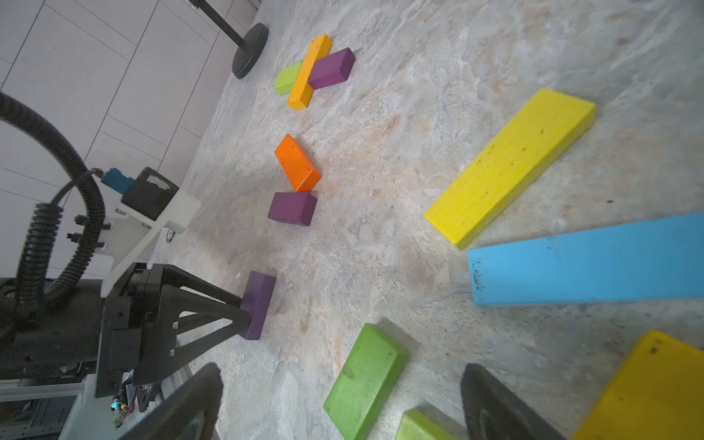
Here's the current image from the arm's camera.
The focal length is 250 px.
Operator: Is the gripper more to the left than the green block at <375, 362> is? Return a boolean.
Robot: true
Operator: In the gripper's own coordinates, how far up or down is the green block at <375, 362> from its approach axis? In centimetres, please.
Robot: down by 4.8 centimetres
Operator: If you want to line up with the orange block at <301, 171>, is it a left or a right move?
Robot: left
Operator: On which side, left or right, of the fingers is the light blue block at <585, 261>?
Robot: right
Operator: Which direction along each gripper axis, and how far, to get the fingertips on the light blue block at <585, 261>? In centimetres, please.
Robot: right by 10.5 centimetres; up by 3.0 centimetres; forward by 2.9 centimetres
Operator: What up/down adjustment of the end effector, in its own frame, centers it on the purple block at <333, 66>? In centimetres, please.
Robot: up by 12.1 centimetres
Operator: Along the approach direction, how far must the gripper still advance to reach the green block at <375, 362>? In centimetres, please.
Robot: around 4.2 centimetres
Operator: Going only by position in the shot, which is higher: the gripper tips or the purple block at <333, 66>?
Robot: the purple block at <333, 66>
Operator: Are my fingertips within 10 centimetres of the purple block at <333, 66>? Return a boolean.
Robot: false
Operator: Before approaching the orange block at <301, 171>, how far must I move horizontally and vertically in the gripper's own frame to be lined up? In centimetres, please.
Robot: left by 4.5 centimetres; up by 2.4 centimetres
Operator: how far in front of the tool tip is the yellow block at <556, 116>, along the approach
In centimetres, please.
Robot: around 8.0 centimetres
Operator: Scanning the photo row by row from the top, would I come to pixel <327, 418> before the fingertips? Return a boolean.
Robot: false
